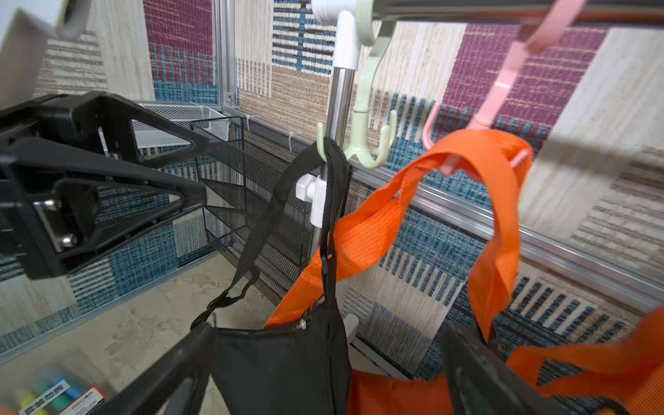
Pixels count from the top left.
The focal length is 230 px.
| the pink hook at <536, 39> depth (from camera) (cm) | 12.0 |
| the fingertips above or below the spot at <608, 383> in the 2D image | above |
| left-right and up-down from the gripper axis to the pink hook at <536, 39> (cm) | right 10.6; up 10.6 |
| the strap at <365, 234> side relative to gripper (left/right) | right |
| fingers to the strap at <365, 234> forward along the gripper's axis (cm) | 11.5 |
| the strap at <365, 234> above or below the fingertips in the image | above |
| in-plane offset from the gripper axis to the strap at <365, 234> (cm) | right 3.2; down 2.8 |
